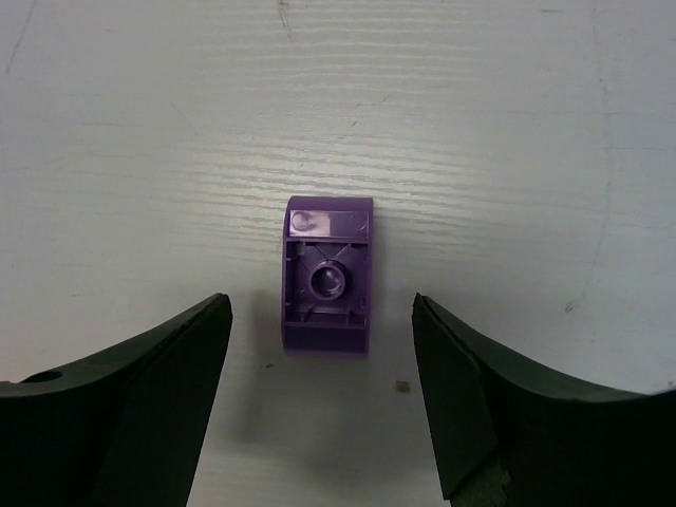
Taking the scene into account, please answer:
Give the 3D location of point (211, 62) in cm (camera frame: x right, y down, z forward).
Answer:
(-5.1, -7.9, 16.4)

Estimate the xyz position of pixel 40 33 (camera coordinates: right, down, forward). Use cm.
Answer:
(-12.2, -9.3, 16.8)

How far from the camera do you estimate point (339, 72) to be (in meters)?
0.162

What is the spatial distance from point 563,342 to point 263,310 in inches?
4.77

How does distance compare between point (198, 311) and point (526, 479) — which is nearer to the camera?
point (526, 479)

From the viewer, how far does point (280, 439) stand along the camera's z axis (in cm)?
17.4

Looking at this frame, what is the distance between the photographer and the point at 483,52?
0.158 meters

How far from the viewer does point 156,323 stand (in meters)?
0.173

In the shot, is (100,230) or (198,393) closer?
(198,393)

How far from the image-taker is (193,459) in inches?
4.52

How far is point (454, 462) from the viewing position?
0.324 feet

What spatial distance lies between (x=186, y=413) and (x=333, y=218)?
0.077 m

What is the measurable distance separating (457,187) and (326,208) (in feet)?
0.177

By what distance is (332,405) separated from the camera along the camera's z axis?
0.561 ft

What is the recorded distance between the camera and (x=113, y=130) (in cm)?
16.9

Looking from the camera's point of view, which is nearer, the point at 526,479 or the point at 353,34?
the point at 526,479

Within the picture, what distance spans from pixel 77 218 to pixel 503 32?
0.187m

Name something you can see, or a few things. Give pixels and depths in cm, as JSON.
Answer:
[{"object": "purple brick", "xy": [327, 276], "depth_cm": 14.5}]
